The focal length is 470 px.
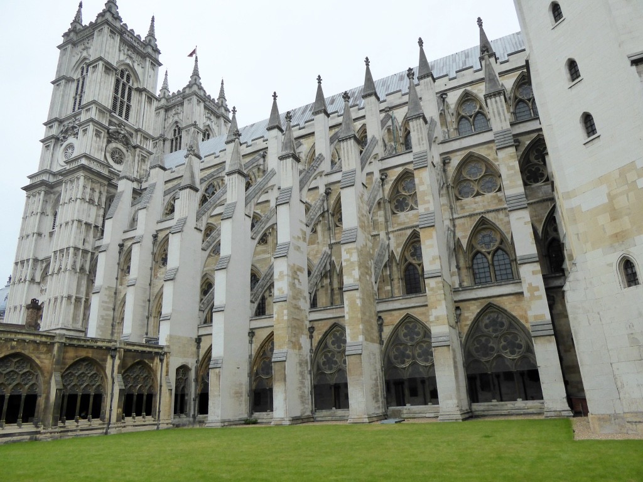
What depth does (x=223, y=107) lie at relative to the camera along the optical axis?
2219 inches

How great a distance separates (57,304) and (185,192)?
50.1 ft

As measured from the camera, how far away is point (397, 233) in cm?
2405

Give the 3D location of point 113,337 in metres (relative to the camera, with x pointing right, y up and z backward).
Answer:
(-13.60, -6.30, -30.42)

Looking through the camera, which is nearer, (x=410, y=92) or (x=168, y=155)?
(x=410, y=92)

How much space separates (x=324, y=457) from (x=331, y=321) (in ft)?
40.5

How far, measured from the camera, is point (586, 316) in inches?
484

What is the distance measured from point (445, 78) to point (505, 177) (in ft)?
36.9

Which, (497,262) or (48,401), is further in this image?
(497,262)

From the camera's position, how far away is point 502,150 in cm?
2009

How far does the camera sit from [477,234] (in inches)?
882

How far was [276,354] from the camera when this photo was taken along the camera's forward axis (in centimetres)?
2025

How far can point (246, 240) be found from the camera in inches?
978

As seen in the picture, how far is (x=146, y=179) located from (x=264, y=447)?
33.2 metres

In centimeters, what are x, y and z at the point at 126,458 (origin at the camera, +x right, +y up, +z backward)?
(-454, -507, -1085)

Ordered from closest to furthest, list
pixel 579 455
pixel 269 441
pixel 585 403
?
pixel 579 455, pixel 269 441, pixel 585 403

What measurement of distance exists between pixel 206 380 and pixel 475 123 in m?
20.7

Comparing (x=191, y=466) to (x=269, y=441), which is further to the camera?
(x=269, y=441)

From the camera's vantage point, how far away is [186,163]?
28.3 m

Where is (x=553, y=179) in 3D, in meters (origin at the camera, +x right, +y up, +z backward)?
(9.33, 2.46, -18.72)

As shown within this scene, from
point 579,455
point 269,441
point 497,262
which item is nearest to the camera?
point 579,455

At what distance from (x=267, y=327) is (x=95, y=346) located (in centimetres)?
770

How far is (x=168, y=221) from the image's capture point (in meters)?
31.5
